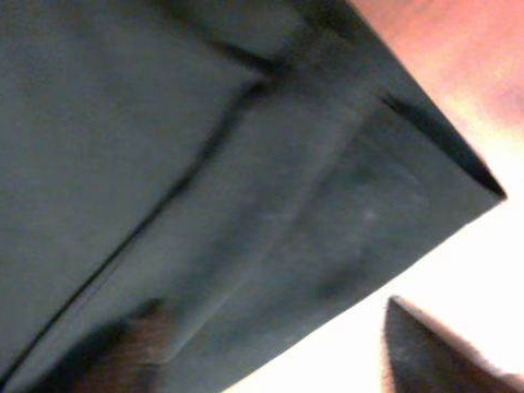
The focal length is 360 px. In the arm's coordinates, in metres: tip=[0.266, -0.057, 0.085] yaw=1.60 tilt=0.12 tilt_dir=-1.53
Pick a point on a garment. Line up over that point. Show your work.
Garment: at (195, 154)
Where the gripper would land: (296, 184)
Gap right in the image: about -0.053 m
Gap up in the image: about 0.014 m
Image right, in the arm's axes = (cos(yaw), sin(yaw)) = (cos(1.60), sin(1.60)) = (-0.029, 1.000)
Image up, in the arm's axes = (-sin(yaw), cos(yaw)) = (-1.000, -0.029)
Move = gap right * image right + gap up * image up = -0.053 * (-0.029, 1.000) + 0.014 * (-1.000, -0.029) = (-0.012, -0.053) m
Goal = tip + move = (0.266, -0.057) + (-0.012, -0.053) = (0.254, -0.110) m
Length of the move = sqrt((-0.012)^2 + (-0.053)^2) = 0.054 m
Lined up to begin with (within 0.02 m)? 0.054 >= 0.02, so no
